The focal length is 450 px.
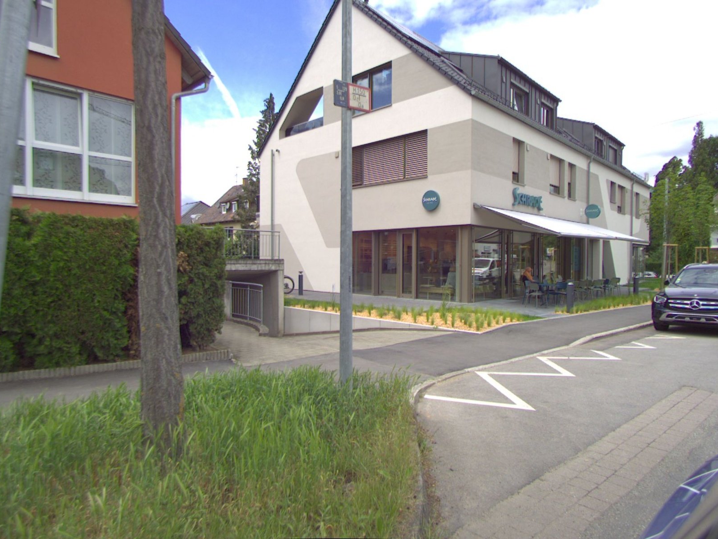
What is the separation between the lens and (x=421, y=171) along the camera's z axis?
16.9 metres

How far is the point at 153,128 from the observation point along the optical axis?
7.65 feet

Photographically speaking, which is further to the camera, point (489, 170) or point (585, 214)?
point (585, 214)

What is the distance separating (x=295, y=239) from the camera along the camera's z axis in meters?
21.9

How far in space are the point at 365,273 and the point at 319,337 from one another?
1440 cm

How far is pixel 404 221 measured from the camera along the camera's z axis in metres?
17.3

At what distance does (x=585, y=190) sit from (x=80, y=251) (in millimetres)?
24205

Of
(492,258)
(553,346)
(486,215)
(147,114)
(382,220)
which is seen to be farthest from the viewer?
(492,258)

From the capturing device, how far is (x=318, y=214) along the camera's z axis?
20671 mm

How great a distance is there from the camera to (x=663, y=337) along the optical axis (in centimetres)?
986

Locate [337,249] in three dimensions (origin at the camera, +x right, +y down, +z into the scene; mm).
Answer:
(-989, -858, 19859)

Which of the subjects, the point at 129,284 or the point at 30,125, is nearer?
the point at 30,125

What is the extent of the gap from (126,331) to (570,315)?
11.1 meters

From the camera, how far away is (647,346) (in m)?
8.63

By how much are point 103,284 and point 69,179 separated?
525 centimetres

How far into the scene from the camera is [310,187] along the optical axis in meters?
21.0

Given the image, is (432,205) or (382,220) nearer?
(432,205)

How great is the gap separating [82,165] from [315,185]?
1252 cm

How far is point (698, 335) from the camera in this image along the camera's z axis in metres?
10.1

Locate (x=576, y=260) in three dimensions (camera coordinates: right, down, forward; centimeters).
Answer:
(1104, -45, 2324)

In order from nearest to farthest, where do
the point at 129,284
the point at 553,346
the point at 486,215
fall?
the point at 129,284 < the point at 553,346 < the point at 486,215

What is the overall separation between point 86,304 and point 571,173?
2317 cm

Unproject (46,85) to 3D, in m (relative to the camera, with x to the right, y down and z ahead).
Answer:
(-0.98, -0.55, 1.34)
